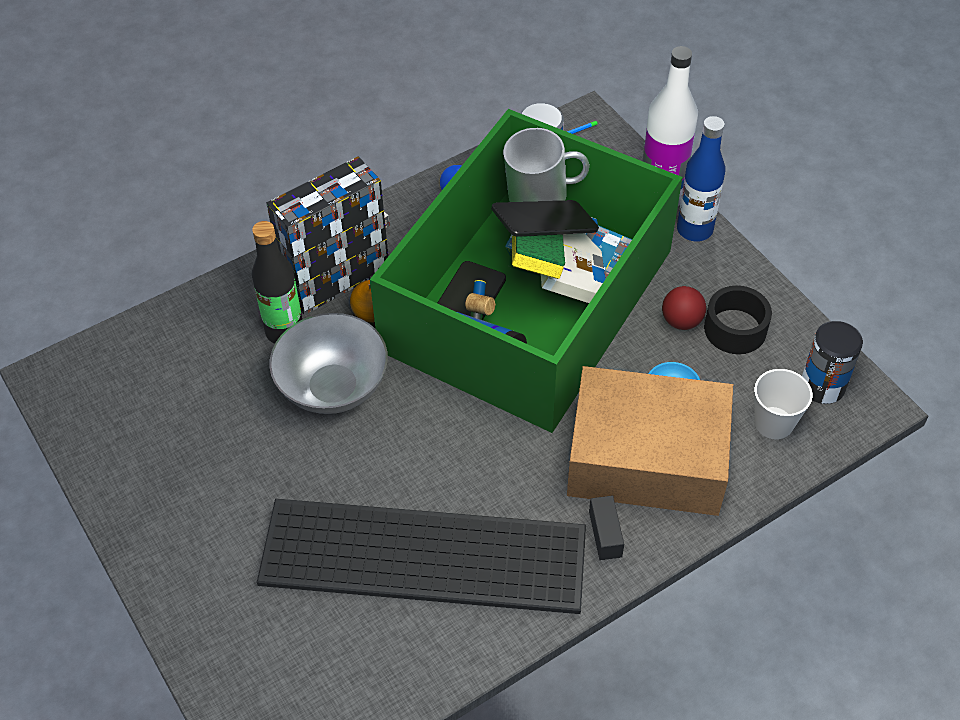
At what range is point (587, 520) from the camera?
1835mm

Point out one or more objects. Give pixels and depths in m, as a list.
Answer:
- box [331, 232]: 1.956 m

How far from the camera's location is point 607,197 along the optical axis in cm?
209.1

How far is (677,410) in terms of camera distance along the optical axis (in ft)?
5.999

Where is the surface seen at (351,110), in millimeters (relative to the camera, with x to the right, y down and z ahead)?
(-354, -686, 3641)

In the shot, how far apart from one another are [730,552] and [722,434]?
3.572ft

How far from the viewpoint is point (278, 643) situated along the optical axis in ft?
5.681

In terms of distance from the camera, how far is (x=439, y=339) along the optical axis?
1.894 metres

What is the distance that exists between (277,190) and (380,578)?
1.894 m

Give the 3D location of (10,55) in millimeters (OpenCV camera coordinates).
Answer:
(-1344, -872, 3788)

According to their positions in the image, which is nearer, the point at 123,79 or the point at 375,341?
the point at 375,341

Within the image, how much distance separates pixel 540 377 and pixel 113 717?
1.328 m

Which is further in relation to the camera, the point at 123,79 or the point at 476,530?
the point at 123,79

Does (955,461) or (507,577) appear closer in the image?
(507,577)

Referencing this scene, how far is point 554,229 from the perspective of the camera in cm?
195.6

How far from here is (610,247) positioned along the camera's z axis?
6.713ft

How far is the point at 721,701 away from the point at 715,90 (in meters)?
1.775

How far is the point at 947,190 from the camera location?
11.296ft
